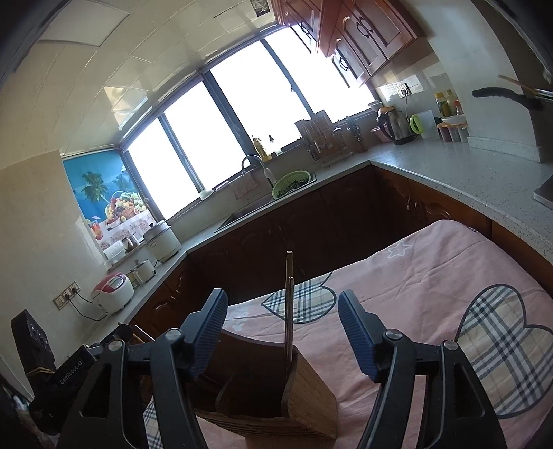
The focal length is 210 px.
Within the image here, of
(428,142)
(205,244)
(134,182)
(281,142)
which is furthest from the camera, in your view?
(134,182)

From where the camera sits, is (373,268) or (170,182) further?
(170,182)

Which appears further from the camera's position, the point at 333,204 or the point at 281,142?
the point at 281,142

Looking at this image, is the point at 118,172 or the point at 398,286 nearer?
the point at 398,286

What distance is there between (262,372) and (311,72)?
1.96 meters

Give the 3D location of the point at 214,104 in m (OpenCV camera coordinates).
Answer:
(-0.594, -1.198, 1.588)

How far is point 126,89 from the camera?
1.02 metres

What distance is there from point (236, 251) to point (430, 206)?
1.12 m

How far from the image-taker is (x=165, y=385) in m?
0.05

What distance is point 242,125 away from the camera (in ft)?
5.36

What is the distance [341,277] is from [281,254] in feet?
2.94

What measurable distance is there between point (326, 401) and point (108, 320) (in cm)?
130.7

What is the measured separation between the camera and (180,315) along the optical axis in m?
1.14

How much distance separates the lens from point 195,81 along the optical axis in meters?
1.48

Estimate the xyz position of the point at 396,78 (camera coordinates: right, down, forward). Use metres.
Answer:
(0.780, -1.068, 0.976)

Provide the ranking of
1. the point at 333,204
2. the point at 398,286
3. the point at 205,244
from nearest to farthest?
the point at 398,286 < the point at 333,204 < the point at 205,244

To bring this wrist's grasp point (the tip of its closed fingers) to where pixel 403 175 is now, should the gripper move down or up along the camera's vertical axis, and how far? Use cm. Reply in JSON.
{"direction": "up", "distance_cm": 26.4}

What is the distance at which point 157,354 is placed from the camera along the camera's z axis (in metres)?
0.06

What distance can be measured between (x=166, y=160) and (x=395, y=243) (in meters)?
2.16

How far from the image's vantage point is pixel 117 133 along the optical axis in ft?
5.11

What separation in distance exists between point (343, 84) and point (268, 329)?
1848mm

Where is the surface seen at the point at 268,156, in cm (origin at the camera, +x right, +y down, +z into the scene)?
(-9.2, -62.6, 157.6)

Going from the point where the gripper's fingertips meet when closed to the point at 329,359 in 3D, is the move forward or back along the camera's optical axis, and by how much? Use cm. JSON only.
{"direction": "forward", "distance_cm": 13.8}

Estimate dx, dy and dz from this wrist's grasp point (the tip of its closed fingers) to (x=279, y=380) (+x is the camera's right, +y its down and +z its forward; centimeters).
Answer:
(-0.3, 10.1, 4.1)

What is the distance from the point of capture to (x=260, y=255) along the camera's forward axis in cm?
133.8

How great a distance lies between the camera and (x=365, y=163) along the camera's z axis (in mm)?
1052

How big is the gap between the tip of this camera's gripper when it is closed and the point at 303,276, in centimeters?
124.6
